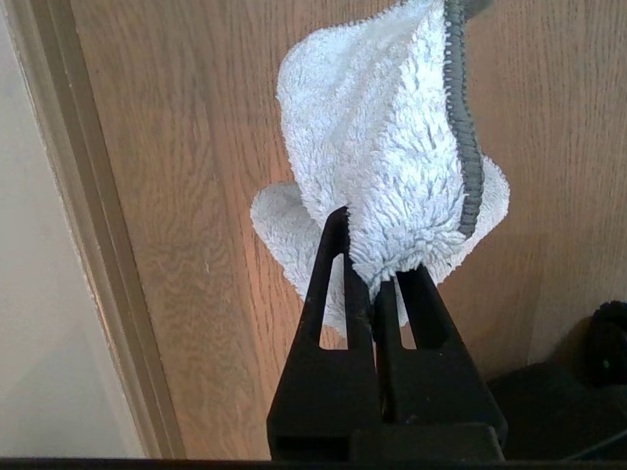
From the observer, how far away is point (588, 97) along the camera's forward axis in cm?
42.3

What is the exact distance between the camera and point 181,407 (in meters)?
0.610

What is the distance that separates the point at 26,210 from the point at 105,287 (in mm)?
127

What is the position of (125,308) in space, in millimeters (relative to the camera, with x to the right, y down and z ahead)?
(-223, 88, 509)

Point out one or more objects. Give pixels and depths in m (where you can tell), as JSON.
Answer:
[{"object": "skirting board", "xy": [97, 228], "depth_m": 0.461}, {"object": "cloth", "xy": [378, 150]}, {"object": "wood-grain floor", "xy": [593, 162], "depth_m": 0.449}]

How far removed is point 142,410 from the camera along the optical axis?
551 mm

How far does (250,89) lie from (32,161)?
8.29 inches

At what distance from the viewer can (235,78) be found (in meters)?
0.429

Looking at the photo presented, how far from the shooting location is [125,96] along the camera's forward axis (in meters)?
0.439

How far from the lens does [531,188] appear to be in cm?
46.3

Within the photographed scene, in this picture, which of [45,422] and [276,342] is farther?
[276,342]

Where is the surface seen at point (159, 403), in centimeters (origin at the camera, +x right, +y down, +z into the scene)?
(-21.1, 23.2, 58.4)

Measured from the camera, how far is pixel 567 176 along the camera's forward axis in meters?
0.456

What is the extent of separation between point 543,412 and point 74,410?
1.606ft

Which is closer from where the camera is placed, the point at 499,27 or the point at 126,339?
the point at 499,27

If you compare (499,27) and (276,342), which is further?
(276,342)

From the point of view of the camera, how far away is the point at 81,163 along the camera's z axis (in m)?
0.435

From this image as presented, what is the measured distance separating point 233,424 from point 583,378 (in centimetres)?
49.7
